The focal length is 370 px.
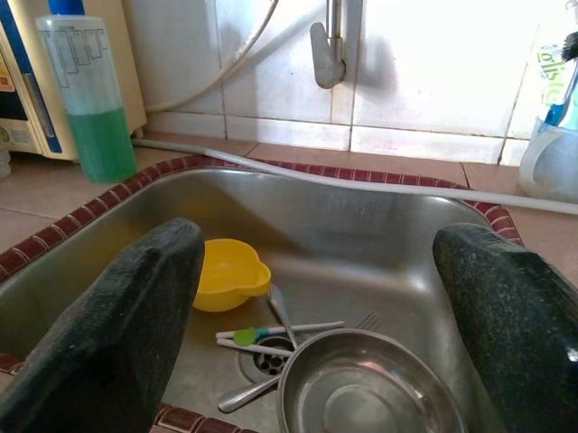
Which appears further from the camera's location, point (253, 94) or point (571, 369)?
point (253, 94)

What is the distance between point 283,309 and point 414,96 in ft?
1.036

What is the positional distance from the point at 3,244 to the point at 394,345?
37.5 cm

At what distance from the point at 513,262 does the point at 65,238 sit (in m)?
0.371

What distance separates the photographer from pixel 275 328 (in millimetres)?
425

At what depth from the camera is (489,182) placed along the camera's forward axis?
41.9 centimetres

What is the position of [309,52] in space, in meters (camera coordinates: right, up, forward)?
(0.026, 0.207, 0.466)

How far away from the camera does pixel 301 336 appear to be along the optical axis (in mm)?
418

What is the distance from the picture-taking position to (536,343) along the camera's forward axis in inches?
2.43

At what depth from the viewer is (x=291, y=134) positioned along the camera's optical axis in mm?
527

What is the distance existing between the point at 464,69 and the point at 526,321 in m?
0.441

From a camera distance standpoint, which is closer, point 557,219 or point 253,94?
point 557,219

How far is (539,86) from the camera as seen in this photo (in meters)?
0.413

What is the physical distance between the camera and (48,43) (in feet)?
1.141

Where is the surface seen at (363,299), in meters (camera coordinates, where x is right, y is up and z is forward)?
(0.095, -0.110, 0.464)

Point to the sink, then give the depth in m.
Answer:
(379, 225), 0.452 m

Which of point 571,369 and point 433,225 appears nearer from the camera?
point 571,369

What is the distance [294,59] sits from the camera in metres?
0.476
